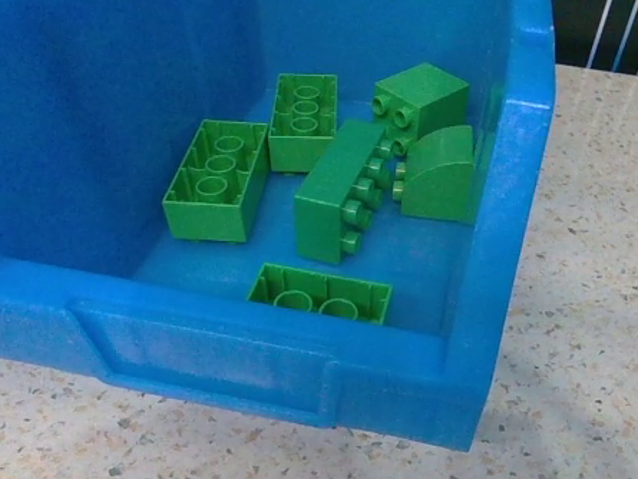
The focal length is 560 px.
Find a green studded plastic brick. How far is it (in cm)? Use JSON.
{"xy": [214, 197], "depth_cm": 23.1}
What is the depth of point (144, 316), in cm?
14.1
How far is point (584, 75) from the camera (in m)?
0.379
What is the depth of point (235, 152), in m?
0.253
